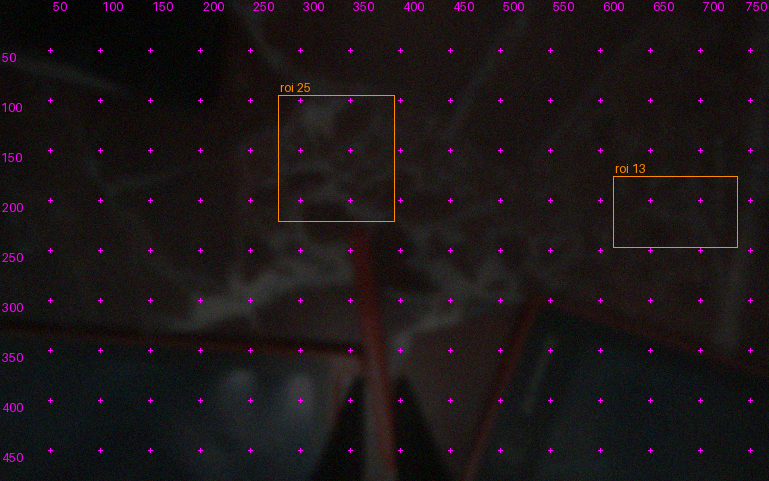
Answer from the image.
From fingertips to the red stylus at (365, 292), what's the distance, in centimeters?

Roughly 4.2 cm.

